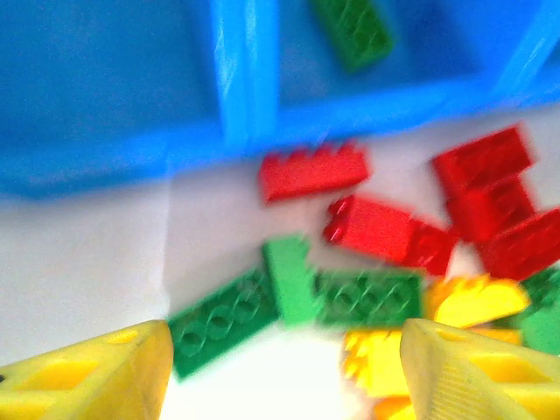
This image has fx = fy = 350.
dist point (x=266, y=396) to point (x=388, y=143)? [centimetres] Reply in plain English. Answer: The distance from point (x=266, y=396) to point (x=388, y=143) is 18.3 cm.
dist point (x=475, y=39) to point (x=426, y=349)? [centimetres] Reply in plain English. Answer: The distance from point (x=475, y=39) to point (x=426, y=349) is 19.4 cm.
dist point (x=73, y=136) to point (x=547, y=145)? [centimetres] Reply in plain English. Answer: The distance from point (x=73, y=136) to point (x=547, y=145) is 34.0 cm.
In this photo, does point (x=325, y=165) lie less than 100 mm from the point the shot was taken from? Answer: No.
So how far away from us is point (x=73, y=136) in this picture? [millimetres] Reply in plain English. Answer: Measured from the camera, point (x=73, y=136) is 203 mm away.
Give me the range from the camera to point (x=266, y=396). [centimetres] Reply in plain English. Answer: Seen from the camera, point (x=266, y=396) lies at a depth of 20.3 cm.
